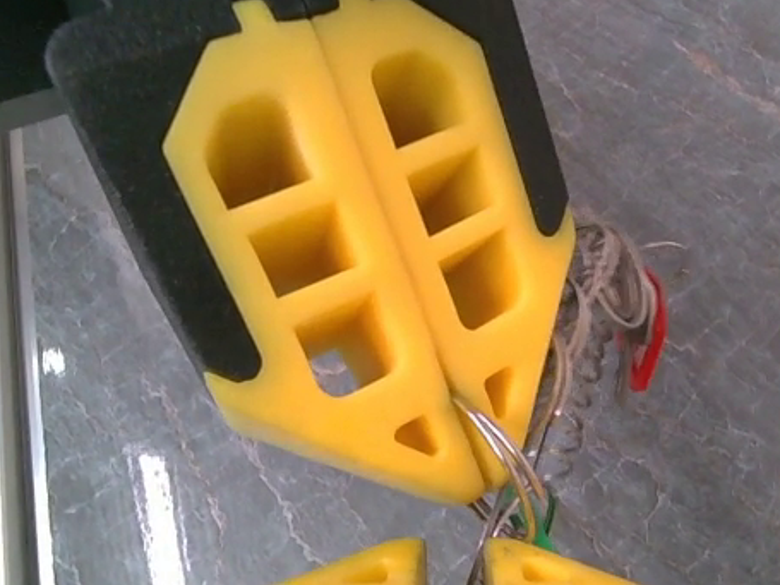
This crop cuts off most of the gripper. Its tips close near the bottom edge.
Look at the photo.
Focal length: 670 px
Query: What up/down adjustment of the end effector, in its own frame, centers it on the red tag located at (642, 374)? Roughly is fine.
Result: 0.08 m down
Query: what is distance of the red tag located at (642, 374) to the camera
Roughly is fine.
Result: 0.29 m
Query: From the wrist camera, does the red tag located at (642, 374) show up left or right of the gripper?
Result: right
